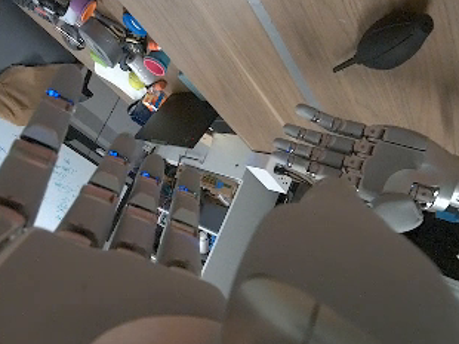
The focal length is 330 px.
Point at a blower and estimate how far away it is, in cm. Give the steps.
Position in the image: (387, 40)
Edges: (367, 29), (401, 64)
Size in pixels = √((401 - 367)² + (64 - 29)²) = 49 px
Physical size ≈ 5.2 cm
Depth = focal length · physical size / size in pixels = 330 · 5.2 / 49 = 35.0 cm
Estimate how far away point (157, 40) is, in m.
0.653
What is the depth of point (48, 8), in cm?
93.5
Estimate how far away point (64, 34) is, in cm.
103.0
